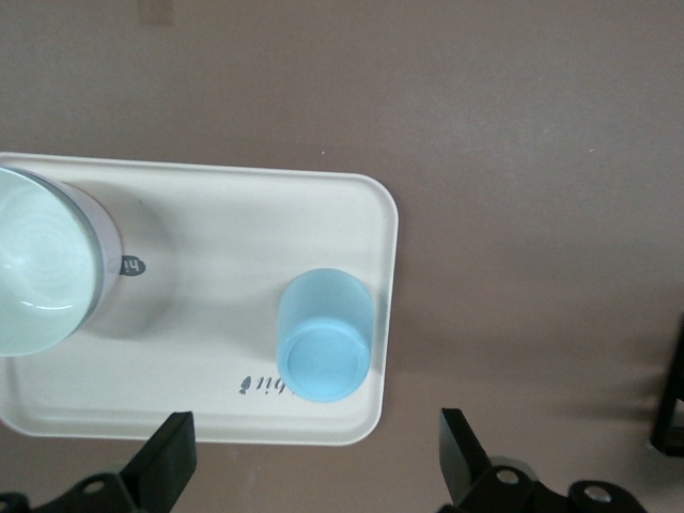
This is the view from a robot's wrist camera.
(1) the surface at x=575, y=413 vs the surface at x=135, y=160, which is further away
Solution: The surface at x=575, y=413.
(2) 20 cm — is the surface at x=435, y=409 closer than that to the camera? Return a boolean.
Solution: False
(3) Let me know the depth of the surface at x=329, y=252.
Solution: About 31.3 cm.
